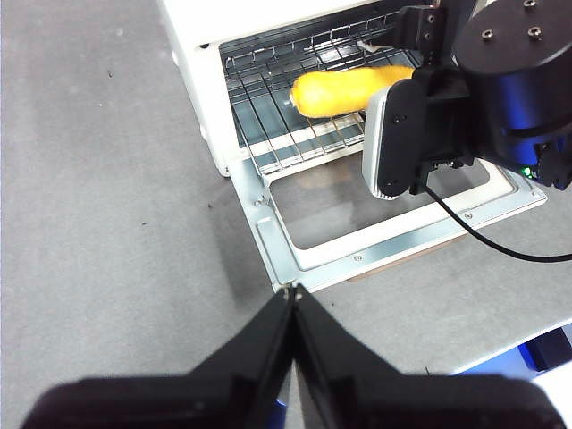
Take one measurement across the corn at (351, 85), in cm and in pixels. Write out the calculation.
Actual size ≈ 4.1 cm
Edge pixels: (350, 69), (353, 111)
Size in the image = √((353 - 350)² + (111 - 69)²) = 42 px
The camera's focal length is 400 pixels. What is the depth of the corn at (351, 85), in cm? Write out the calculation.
Distance from the camera = focal length × actual size / size in the image = 400 × 4.1 / 42 = 39.0 cm
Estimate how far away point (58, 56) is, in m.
0.57
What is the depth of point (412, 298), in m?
0.41
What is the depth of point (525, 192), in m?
0.41
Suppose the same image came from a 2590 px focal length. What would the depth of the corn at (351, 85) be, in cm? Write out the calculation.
Distance from the camera = focal length × actual size / size in the image = 2590 × 4.1 / 42 = 252.8 cm
